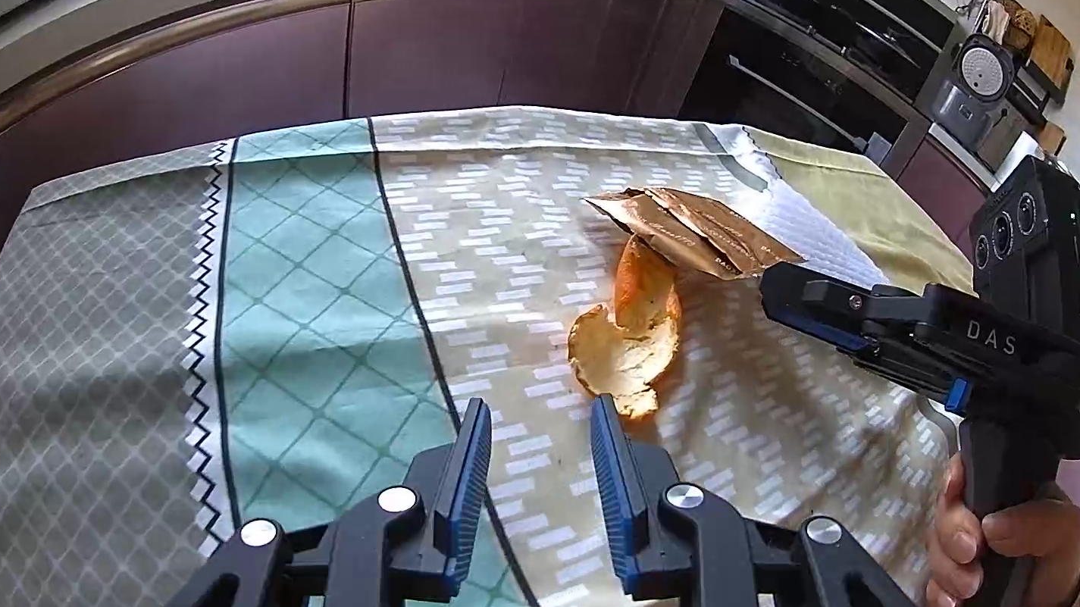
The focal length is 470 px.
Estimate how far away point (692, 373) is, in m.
0.197
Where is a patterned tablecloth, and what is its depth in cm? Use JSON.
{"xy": [292, 288], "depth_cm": 17.5}
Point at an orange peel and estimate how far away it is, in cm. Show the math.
Pixel: (630, 337)
Endpoints: (596, 304), (675, 357)
Span in the image = sqrt((675 - 596)**2 + (357 - 304)**2) = 95 px
Physical span ~ 4.0 cm
Distance = focal length * physical span / span in the image = 470 * 4.0 / 95 = 19.8 cm
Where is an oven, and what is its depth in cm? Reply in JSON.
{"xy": [823, 30], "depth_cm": 126.5}
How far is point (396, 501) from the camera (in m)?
0.074
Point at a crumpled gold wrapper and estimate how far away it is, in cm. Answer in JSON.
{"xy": [694, 231], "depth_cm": 20.4}
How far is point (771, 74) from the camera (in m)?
1.370
